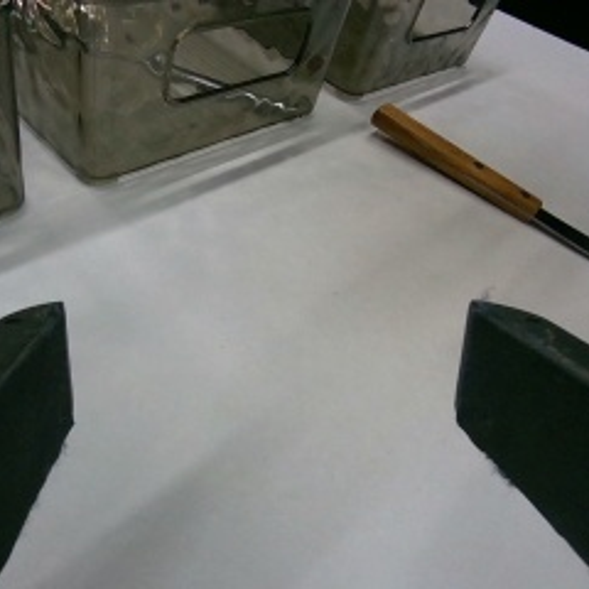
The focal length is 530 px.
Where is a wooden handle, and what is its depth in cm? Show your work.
Location: (420, 141)
Opposite edges: (377, 113), (536, 215)
Apparent span = √((536 - 377)² + (215 - 113)²) = 189 px
Real span ≈ 9.6 cm
Depth = focal length × real span / apparent span = 530 × 9.6 / 189 = 26.9 cm
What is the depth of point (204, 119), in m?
0.239
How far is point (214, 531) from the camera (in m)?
0.139
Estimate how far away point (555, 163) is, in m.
0.320
